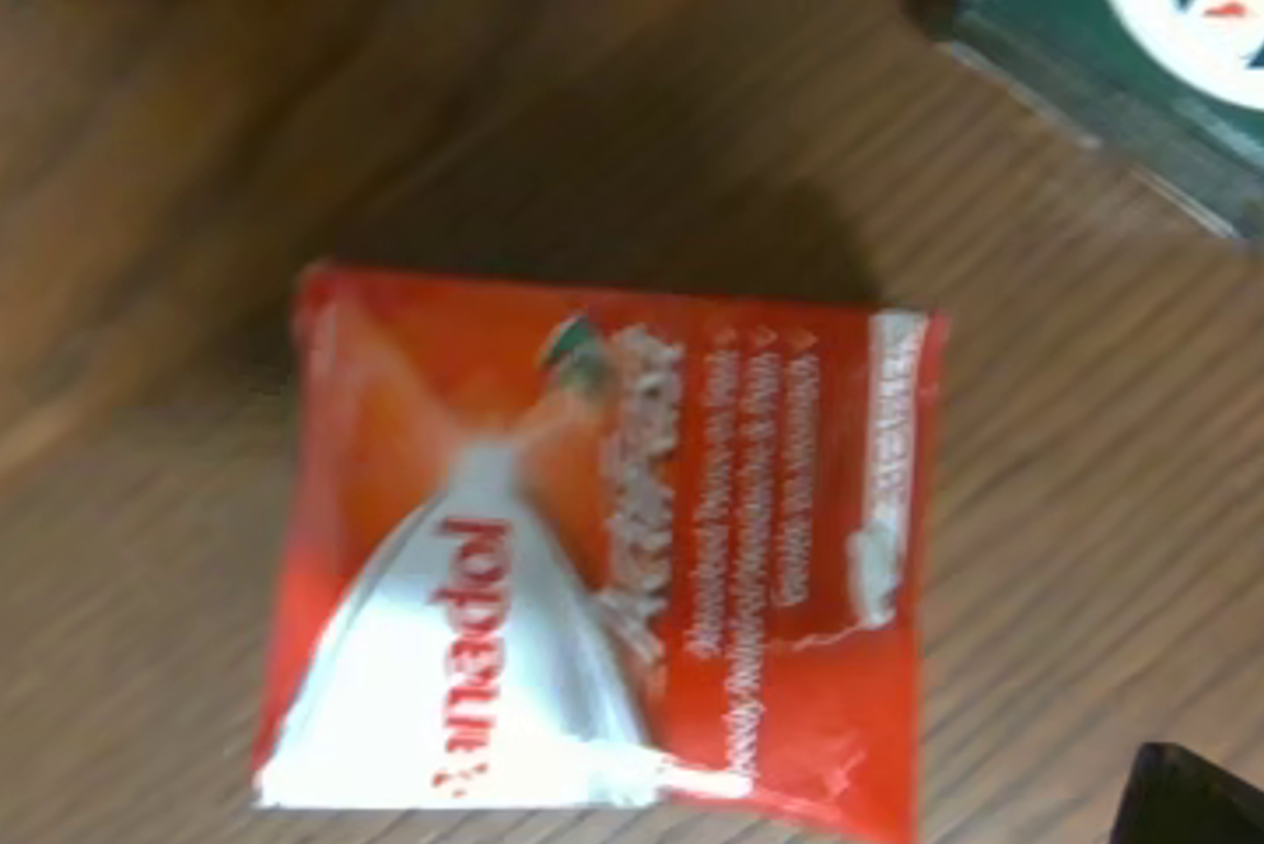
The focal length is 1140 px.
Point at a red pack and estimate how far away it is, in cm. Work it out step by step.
Pixel: (603, 562)
Edge pixels: (292, 535), (914, 578)
Apparent size = sqrt((914 - 292)**2 + (578 - 535)**2) = 623 px
Real size ~ 7.8 cm
Distance from the camera = focal length * real size / apparent size = 1140 * 7.8 / 623 = 14.3 cm
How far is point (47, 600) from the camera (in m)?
0.179
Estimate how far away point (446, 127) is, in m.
0.175
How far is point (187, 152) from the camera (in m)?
0.177
